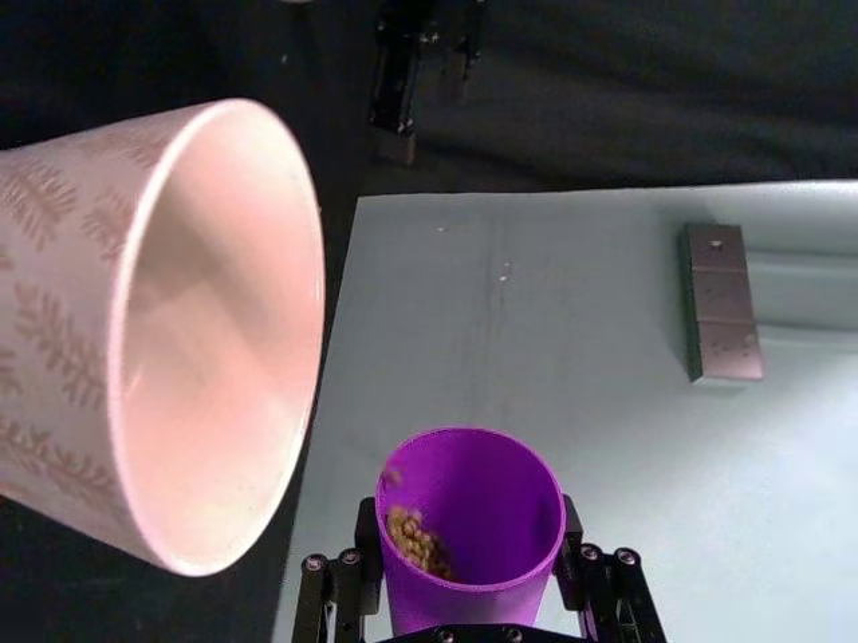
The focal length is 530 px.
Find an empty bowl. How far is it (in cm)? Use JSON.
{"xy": [81, 401], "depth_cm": 9.2}
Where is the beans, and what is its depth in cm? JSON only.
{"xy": [420, 541], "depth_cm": 16.2}
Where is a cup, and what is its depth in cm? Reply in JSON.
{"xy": [471, 529], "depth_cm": 16.5}
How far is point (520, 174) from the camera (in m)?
0.863
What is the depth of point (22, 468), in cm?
10.4
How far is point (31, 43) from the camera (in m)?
0.176
